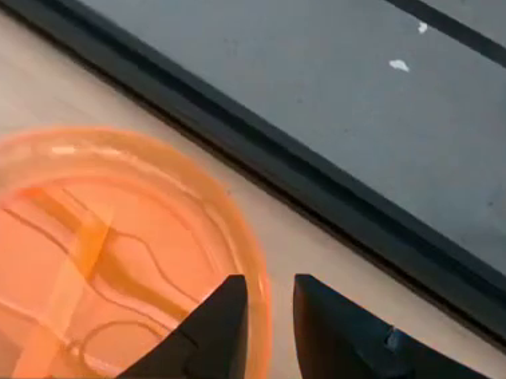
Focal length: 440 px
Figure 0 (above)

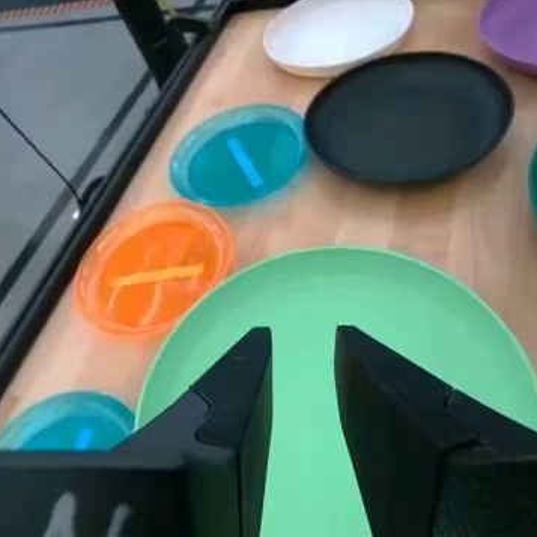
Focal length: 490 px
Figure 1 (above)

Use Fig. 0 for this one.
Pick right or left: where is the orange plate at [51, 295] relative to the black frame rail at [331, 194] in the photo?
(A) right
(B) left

(B)

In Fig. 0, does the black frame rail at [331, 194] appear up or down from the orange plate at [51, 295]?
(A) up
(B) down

(A)

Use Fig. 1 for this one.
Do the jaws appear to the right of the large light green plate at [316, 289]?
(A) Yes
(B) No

(B)

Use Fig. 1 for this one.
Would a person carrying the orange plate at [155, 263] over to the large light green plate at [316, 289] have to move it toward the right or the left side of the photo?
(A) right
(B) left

(A)

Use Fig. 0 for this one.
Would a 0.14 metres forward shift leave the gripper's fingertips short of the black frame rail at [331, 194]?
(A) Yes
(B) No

(B)

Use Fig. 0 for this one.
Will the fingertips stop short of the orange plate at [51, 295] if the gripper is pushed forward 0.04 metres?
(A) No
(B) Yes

(B)

